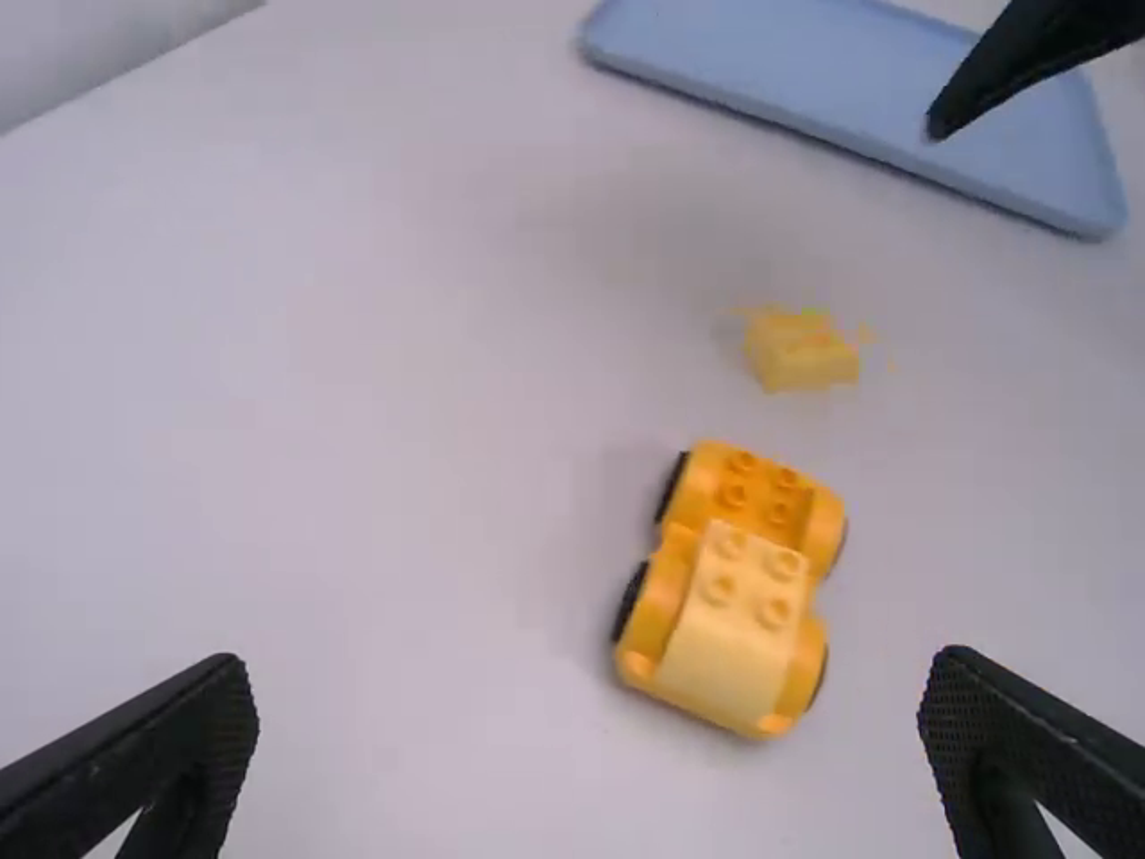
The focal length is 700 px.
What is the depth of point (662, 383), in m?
0.297
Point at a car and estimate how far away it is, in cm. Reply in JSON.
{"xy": [737, 593], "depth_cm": 19.6}
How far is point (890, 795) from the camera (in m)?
0.209
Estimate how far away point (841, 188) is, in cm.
42.6
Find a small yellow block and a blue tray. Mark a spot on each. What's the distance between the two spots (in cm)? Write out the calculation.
Small yellow block: at (798, 348), depth ≈ 29.7 cm
Blue tray: at (789, 90), depth ≈ 48.5 cm
Difference in the image plane ≈ 21.1 cm
Depth difference = 48.5 - 29.7 = 18.8 cm
Straight-line distance = sqrt(difference in the image plane^2 + depth difference^2) = sqrt(21.1^2 + 18.8^2) = 28.3 cm
